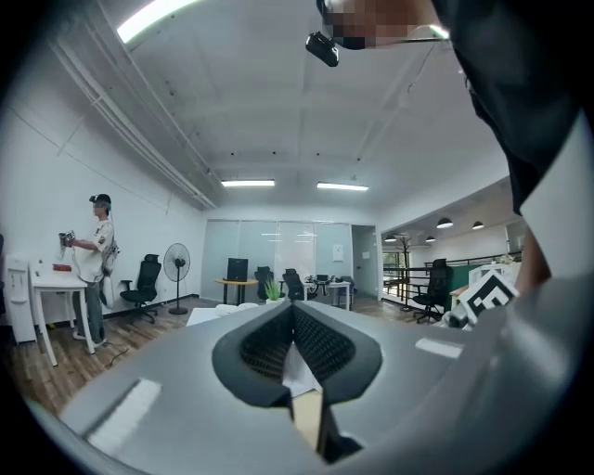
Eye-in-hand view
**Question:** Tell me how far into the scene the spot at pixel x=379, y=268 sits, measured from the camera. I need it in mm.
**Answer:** roughly 4457 millimetres

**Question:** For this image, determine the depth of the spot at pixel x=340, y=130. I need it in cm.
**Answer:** roughly 288.5 centimetres

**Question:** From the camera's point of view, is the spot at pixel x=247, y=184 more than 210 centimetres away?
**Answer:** yes

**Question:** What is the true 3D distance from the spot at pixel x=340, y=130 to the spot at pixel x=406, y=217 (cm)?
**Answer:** roughly 327.1 centimetres

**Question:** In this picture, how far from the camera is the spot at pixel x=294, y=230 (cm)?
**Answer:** roughly 488.1 centimetres

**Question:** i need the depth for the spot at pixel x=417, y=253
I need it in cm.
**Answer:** roughly 493.6 centimetres

